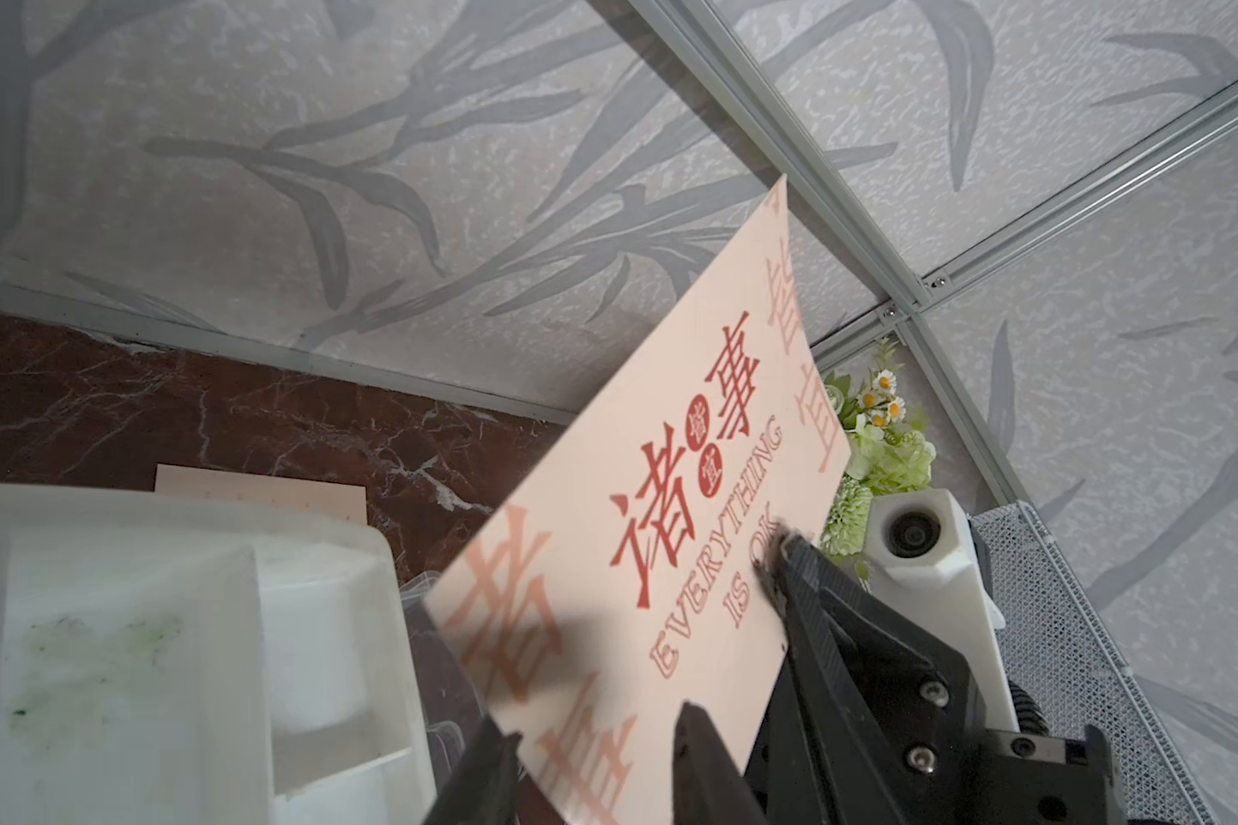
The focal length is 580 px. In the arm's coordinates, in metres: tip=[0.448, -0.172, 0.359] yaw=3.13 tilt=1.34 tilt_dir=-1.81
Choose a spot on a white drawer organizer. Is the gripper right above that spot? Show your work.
White drawer organizer: pixel (96, 701)
Spot straight below the gripper: (588, 738)
Offset right in the image ≈ -0.053 m
Offset up in the image ≈ 0.026 m
Image right, in the arm's axes = (cos(yaw), sin(yaw)) = (cos(3.13), sin(3.13)) = (-1.000, 0.012)
Image up, in the arm's axes = (-sin(yaw), cos(yaw)) = (-0.012, -1.000)
Move = offset right × image right + offset up × image up = -0.053 × (-1.000, 0.012) + 0.026 × (-0.012, -1.000) = (0.053, -0.027) m
New position = tip + move = (0.448, -0.172) + (0.053, -0.027) = (0.501, -0.199) m
Distance to move = √(0.053² + (-0.027)²) = 0.059 m
Lined up (within 0.02 m)? 0.059 ≥ 0.02, so no
